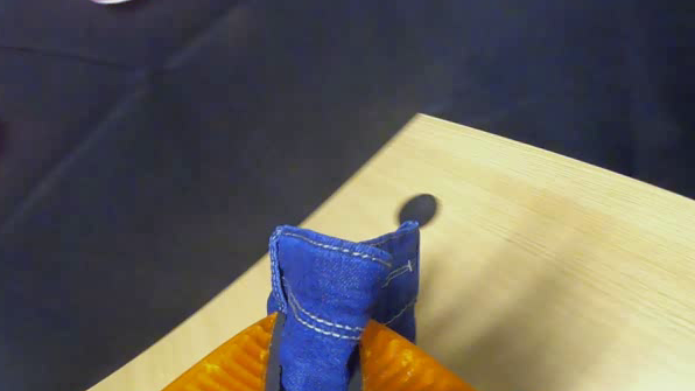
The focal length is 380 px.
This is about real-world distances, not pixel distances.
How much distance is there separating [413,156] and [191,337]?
416 mm

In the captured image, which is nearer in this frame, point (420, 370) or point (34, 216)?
point (420, 370)

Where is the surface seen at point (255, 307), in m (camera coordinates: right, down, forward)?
(-0.112, 0.164, 0.448)

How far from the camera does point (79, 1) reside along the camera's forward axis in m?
0.227

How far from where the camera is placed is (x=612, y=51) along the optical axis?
14.76 inches

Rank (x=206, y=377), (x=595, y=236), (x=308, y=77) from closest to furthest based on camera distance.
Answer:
(x=206, y=377) → (x=595, y=236) → (x=308, y=77)

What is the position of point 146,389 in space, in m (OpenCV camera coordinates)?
(-0.279, 0.335, 0.422)

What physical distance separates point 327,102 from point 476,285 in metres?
0.288

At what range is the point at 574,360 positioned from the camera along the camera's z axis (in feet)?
0.746

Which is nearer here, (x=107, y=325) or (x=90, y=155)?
(x=90, y=155)

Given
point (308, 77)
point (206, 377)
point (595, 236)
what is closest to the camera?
point (206, 377)

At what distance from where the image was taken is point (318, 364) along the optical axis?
0.110 meters

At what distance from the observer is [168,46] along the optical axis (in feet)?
0.995

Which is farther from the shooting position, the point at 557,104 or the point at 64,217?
the point at 557,104

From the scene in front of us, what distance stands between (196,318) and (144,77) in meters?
0.379

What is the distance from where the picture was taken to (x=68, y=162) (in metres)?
0.300

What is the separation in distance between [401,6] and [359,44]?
8.7cm

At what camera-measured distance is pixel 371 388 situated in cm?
9.8

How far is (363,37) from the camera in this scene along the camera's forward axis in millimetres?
417

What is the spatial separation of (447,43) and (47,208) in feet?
1.867

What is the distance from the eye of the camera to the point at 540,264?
0.305 metres

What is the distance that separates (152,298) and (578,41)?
693mm

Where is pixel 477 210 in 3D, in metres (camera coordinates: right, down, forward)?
(0.138, 0.020, 0.381)
